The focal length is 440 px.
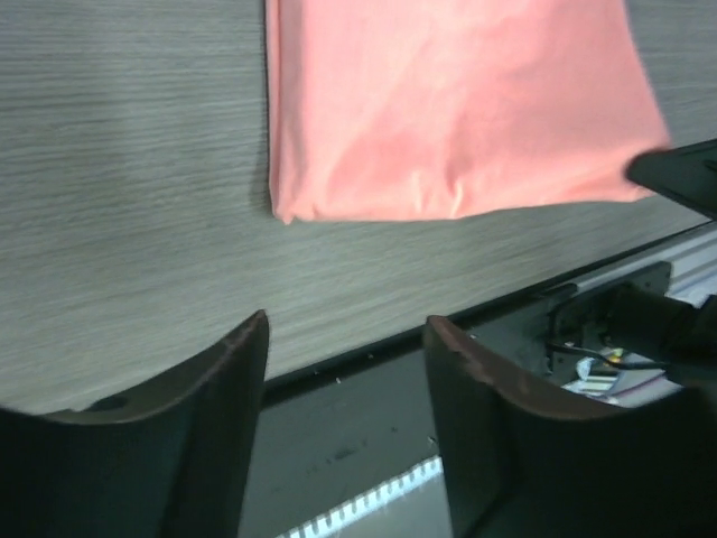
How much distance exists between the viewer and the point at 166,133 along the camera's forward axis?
211mm

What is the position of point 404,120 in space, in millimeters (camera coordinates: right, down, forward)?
(29, -95, 276)

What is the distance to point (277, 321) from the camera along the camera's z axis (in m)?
0.27

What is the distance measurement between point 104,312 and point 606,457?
229mm

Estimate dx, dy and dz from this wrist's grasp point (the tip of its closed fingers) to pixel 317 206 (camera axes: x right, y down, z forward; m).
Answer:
(-0.019, -0.053, 0.091)

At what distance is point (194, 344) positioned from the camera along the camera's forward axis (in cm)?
24.5

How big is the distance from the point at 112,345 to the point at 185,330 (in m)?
0.04

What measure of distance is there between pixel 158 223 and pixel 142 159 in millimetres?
31

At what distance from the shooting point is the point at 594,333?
1.423ft

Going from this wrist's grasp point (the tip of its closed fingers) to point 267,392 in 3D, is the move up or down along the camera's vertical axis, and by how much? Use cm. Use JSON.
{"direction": "down", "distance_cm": 5.8}

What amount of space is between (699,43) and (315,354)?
472 millimetres

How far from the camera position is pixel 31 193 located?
0.19 metres

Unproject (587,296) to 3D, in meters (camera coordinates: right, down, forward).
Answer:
(0.217, 0.024, 0.417)

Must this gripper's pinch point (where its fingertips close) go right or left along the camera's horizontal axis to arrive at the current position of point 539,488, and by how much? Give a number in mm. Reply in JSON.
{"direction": "right", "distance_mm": 29}

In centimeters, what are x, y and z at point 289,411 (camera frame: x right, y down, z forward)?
(-4.6, 9.2, 28.6)

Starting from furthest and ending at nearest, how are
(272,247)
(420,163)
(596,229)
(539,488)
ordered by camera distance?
1. (596,229)
2. (420,163)
3. (272,247)
4. (539,488)

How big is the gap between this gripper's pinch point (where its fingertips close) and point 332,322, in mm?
140

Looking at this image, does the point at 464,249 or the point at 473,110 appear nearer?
the point at 473,110

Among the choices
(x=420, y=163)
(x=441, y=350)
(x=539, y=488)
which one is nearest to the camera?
(x=539, y=488)

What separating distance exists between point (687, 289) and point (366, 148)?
1.651 feet

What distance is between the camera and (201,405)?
3.11 inches

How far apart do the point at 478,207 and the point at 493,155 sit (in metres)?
0.04

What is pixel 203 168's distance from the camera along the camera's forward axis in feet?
0.73

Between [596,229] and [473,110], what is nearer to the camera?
[473,110]

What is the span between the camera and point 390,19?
254mm

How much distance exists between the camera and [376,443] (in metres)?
0.33

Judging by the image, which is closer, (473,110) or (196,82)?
(196,82)
